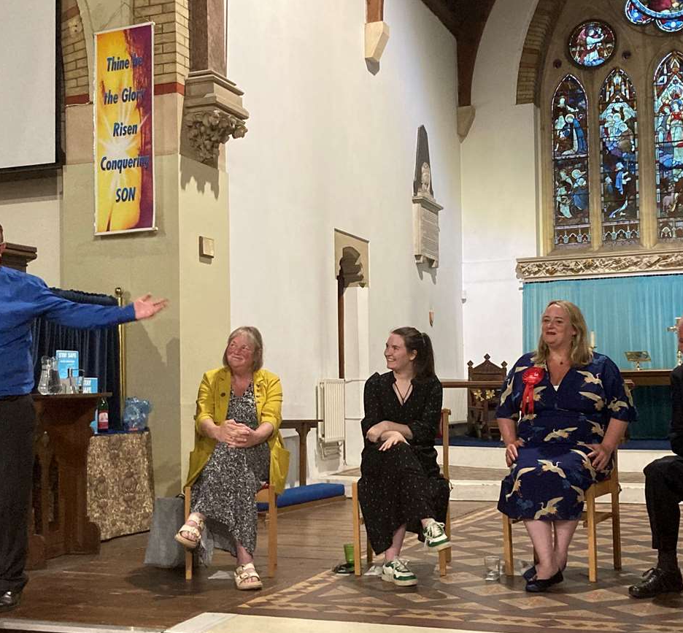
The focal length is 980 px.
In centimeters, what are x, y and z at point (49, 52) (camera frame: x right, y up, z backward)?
(-198, 179, -674)

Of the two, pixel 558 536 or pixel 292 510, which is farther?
pixel 292 510

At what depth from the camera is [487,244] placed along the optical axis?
1418 centimetres

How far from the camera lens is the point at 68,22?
22.4 feet

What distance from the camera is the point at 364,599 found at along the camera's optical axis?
3861 mm

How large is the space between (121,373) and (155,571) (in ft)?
6.71

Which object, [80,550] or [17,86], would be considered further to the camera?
[17,86]

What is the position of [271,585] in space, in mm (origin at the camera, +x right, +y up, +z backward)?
(-304, -1172, -4244)

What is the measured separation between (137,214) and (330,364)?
3326 millimetres

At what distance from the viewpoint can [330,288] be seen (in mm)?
9350

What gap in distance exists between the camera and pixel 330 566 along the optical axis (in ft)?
15.6

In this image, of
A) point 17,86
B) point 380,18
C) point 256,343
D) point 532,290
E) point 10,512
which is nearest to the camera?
point 10,512

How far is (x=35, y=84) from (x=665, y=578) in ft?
17.1

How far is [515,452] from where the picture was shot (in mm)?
4168

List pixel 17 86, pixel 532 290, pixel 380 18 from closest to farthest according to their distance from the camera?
pixel 17 86 → pixel 380 18 → pixel 532 290

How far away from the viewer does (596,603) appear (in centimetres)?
369

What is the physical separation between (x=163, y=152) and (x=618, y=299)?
8564mm

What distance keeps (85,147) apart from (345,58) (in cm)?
395

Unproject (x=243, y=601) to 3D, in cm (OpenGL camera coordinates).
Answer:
(-39, -114, -391)

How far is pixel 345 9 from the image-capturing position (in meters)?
10.0

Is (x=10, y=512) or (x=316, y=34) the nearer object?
(x=10, y=512)

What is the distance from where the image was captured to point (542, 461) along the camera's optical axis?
4.05 m

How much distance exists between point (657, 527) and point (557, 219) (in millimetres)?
10673
